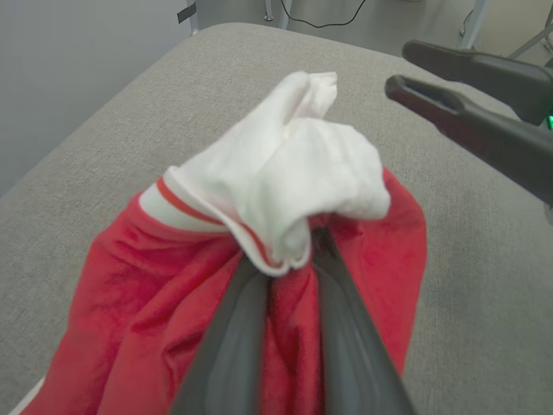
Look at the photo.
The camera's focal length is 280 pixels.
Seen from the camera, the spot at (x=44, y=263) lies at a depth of 0.197 metres.
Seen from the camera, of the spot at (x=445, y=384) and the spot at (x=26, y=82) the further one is the spot at (x=26, y=82).
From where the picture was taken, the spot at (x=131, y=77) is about 0.491 metres away.
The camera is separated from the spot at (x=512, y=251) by 0.255 metres.
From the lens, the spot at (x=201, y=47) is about 0.418 metres away.
